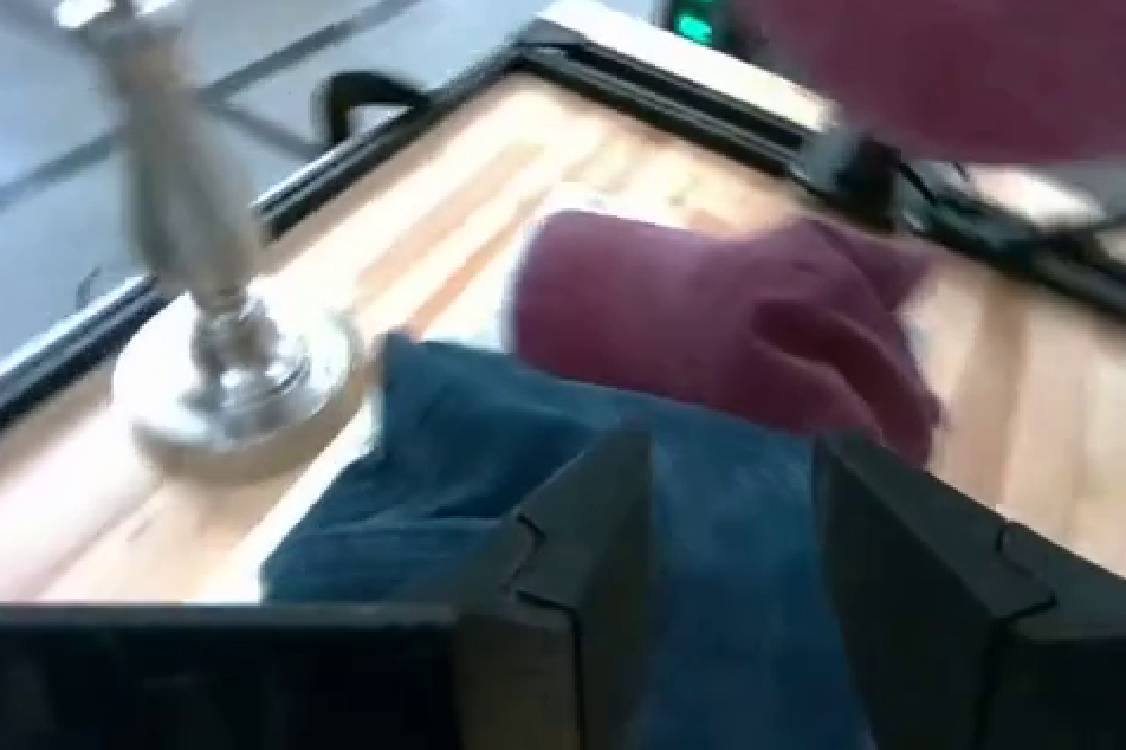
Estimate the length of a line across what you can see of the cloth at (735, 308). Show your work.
Real size: about 17.7 cm
Edges: (524, 257), (912, 352)
Size in the image = sqrt((912 - 524)^2 + (352 - 257)^2) = 399 px
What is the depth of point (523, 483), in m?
0.24
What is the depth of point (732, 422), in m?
0.30
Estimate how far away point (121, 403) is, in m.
0.43
